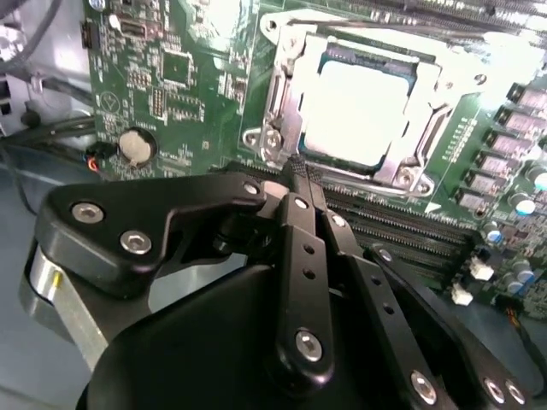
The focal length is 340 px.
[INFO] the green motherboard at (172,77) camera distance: 6.9 inches.
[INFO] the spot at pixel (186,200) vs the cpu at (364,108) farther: The cpu at (364,108).
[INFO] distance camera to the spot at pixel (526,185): 6.4 inches.
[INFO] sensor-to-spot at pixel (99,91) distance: 7.5 inches.
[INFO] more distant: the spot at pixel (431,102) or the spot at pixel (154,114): The spot at pixel (154,114).
